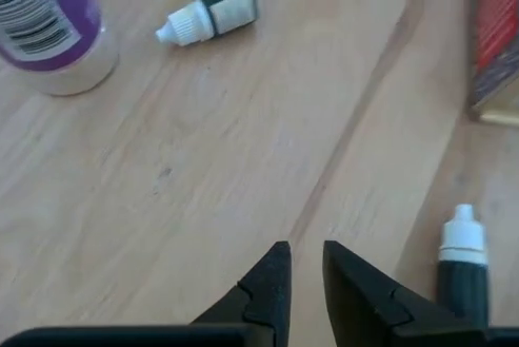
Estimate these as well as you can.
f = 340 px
[request] Would the gripper have to move left or right to meet the white cap at <186, 30>?
[reply] Left.
[request] how far ahead of the gripper tips is the purple-labelled jar at <48, 36> along its axis
[reply] Approximately 4.2 centimeters.
[request] what correction lines the end effector up with the purple-labelled jar at <48, 36>? horizontal and vertical
[reply] Left 9.4 centimeters; up 6.7 centimeters.
[request] Measured only along the gripper's pointing direction, how far away from the fingertips is the white cap at <186, 30>?
[reply] Approximately 7.7 centimeters.
